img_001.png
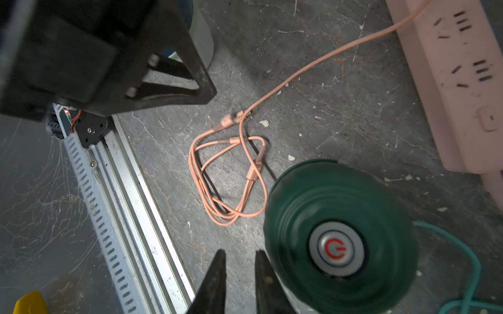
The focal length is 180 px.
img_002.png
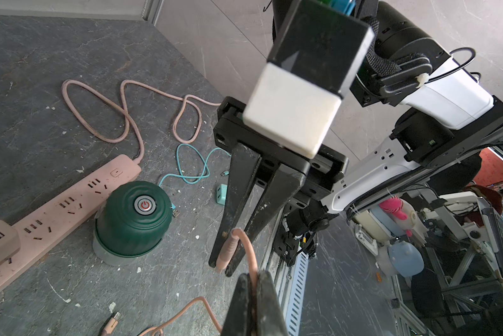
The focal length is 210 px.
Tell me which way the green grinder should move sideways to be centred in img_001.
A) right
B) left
B
